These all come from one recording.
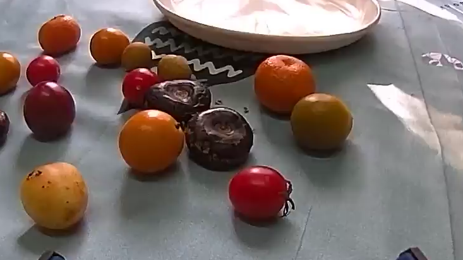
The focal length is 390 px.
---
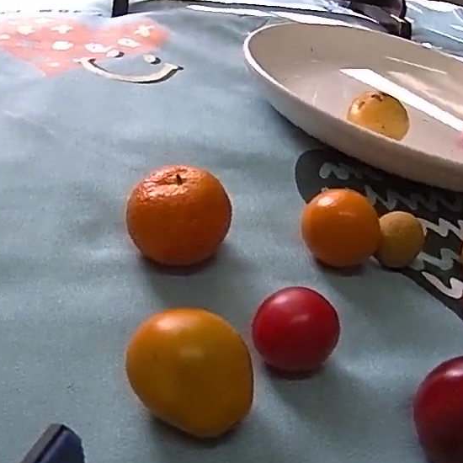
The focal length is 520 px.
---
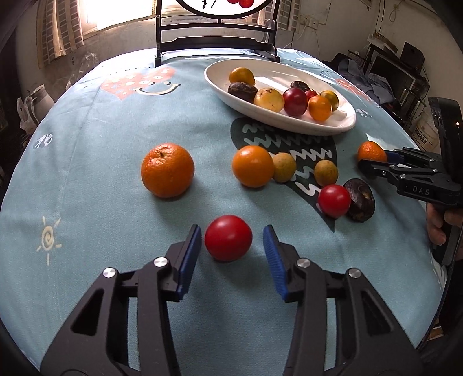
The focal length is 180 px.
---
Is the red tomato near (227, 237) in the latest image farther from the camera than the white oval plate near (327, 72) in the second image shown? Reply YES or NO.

NO

